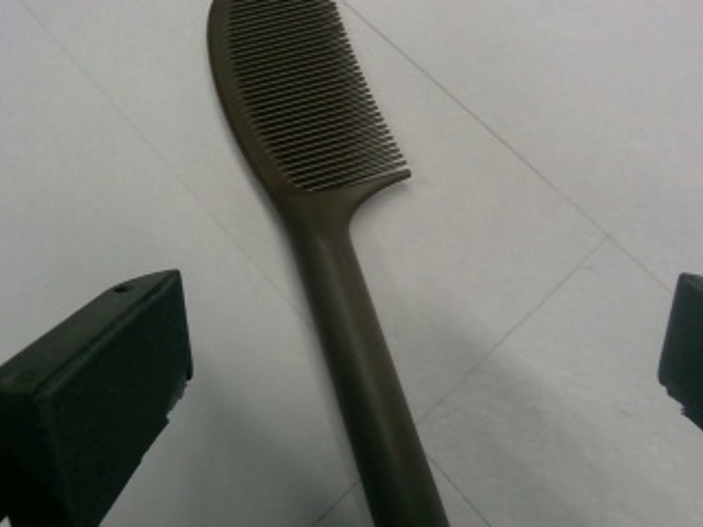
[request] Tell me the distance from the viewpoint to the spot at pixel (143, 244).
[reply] Roughly 16.7 cm from the viewpoint.
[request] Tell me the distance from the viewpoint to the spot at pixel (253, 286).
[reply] Roughly 16.0 cm from the viewpoint.
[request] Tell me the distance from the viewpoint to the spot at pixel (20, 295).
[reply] Roughly 16.6 cm from the viewpoint.
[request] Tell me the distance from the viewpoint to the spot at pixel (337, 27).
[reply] Roughly 18.1 cm from the viewpoint.
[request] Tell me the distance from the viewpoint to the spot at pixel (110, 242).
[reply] Roughly 16.8 cm from the viewpoint.
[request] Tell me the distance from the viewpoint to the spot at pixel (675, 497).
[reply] Roughly 13.4 cm from the viewpoint.
